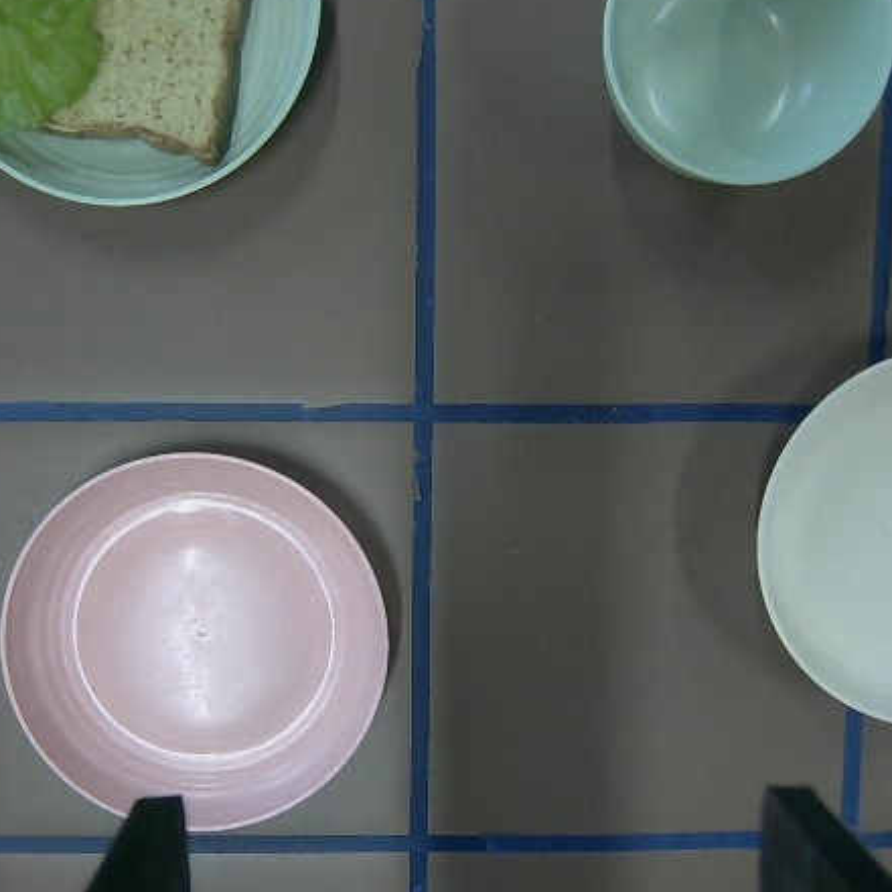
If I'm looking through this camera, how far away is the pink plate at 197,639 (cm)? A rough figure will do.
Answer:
52
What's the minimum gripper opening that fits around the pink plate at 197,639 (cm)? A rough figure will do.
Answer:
21
